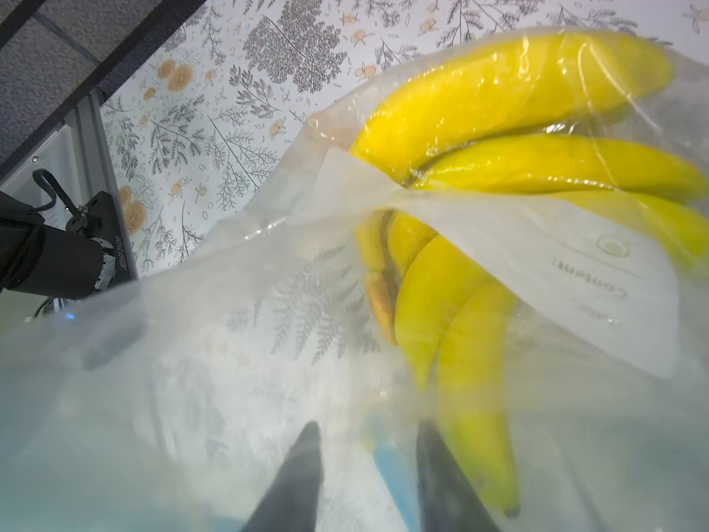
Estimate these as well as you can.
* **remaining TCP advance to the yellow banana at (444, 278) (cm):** 8.0
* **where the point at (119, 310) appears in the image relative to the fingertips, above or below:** above
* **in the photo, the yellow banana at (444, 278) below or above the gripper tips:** above
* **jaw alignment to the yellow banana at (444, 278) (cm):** 4.2 to the right, then 1.1 up
